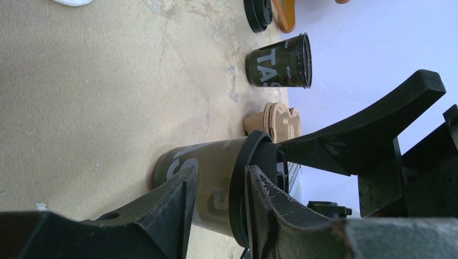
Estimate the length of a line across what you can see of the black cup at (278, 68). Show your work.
Physical size ≈ 6.9 cm
Edges: (278, 42), (278, 86)
Apparent size = 86 − 42 = 44 px
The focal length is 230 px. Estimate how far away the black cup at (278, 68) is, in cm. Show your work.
Depth = focal length × physical size / apparent size = 230 × 6.9 / 44 = 36.1 cm
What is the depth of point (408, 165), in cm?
15.5
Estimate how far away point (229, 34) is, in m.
0.35
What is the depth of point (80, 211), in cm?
15.0
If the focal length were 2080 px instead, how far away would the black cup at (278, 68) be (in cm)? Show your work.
Depth = focal length × physical size / apparent size = 2080 × 6.9 / 44 = 326.2 cm
